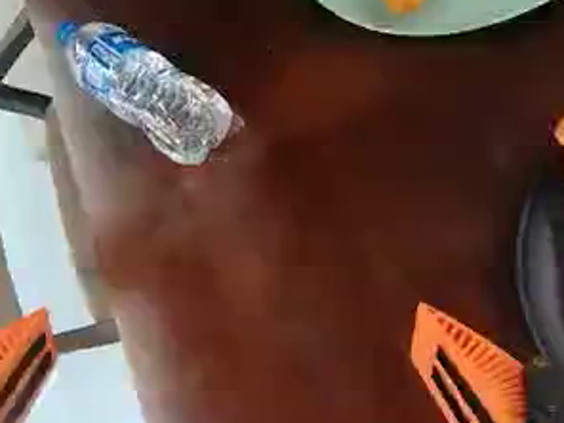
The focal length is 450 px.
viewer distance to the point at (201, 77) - 399 millimetres
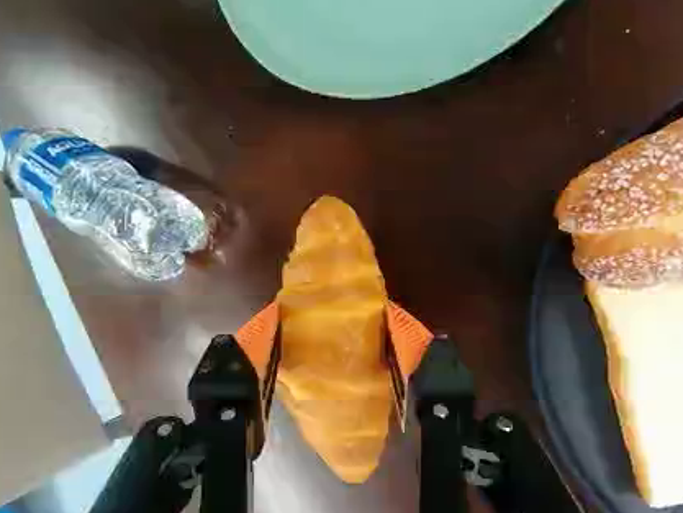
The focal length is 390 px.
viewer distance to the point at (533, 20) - 195 millimetres
